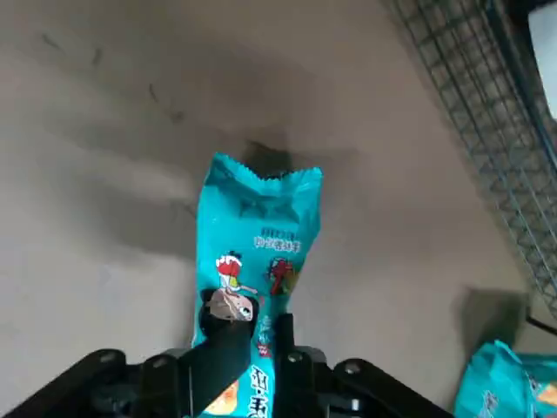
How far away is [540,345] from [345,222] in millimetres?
176

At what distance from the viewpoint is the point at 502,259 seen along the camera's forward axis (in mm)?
216

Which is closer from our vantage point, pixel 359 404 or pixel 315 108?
pixel 359 404

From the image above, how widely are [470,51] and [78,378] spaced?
233 millimetres

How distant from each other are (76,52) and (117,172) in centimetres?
5.5

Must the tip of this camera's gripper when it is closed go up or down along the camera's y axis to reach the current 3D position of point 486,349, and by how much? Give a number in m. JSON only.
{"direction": "down", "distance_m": 0.030}

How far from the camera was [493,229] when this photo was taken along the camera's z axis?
0.211 meters

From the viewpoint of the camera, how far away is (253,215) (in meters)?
0.129

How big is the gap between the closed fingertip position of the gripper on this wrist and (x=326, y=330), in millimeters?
54

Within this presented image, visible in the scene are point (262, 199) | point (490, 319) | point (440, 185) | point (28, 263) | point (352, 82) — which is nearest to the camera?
point (262, 199)

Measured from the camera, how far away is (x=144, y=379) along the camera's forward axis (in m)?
0.094

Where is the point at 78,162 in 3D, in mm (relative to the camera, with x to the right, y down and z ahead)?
(-92, -22, 153)

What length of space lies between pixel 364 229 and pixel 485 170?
85 millimetres

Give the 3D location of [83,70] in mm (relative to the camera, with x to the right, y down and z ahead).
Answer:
(-87, -62, 148)

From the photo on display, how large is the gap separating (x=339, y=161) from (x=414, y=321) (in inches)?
4.36

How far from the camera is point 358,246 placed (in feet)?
0.626

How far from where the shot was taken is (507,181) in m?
0.207

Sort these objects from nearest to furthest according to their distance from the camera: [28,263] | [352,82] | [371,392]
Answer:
[371,392], [28,263], [352,82]

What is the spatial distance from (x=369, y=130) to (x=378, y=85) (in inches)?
0.95

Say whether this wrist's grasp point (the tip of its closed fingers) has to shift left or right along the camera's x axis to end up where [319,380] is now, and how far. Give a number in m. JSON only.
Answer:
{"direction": "right", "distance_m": 0.020}

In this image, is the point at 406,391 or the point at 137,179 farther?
the point at 137,179

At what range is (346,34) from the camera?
0.173 m

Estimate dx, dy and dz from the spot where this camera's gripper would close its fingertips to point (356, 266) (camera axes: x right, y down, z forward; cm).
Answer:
(5.2, -2.2, 3.7)

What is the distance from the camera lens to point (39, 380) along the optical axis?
0.161m

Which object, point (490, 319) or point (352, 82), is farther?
point (490, 319)

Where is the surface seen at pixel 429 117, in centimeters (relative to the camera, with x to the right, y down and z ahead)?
(8.5, -5.3, 19.0)

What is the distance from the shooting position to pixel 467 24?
0.608 feet
